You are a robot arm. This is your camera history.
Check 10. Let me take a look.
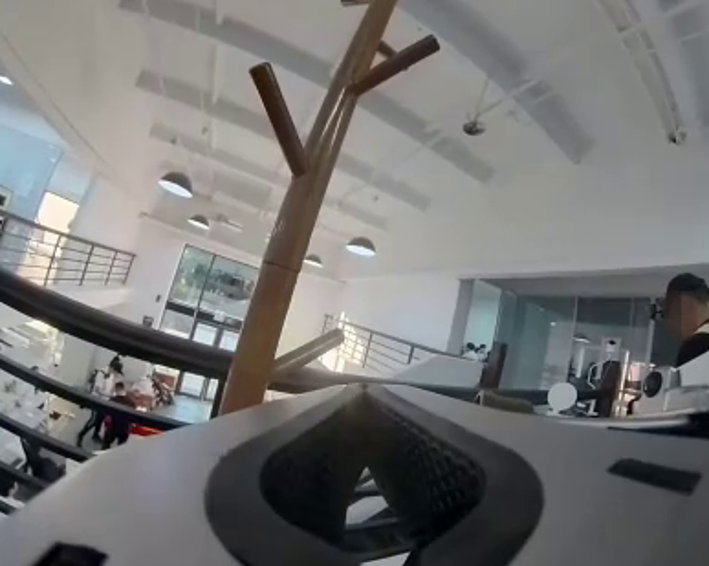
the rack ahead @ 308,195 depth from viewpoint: 0.21 metres.
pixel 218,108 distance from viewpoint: 3.50 metres.
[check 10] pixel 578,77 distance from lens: 1.65 metres.
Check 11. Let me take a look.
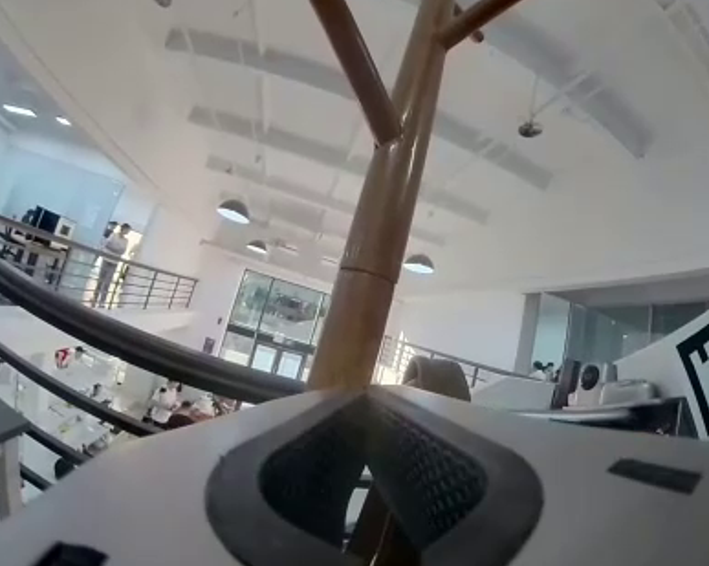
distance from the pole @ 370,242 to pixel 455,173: 4.06 metres.
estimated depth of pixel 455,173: 3.60 metres.
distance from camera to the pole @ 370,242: 0.13 metres.
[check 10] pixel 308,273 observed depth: 5.85 metres.
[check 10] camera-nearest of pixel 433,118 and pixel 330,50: Pixel 330,50.
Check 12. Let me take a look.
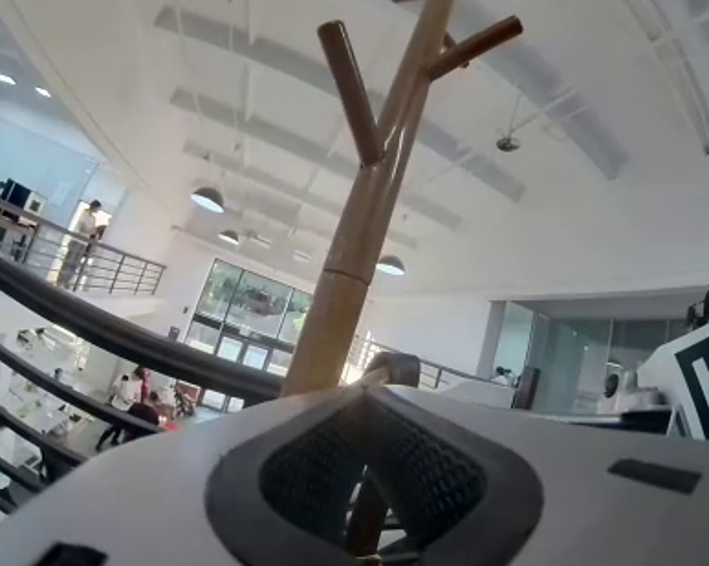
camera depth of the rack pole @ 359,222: 0.16 metres.
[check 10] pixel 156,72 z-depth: 2.92 metres.
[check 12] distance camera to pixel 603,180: 2.48 metres.
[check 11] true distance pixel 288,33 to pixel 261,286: 5.48 metres.
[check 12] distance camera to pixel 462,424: 0.08 metres.
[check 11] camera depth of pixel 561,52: 1.48 metres.
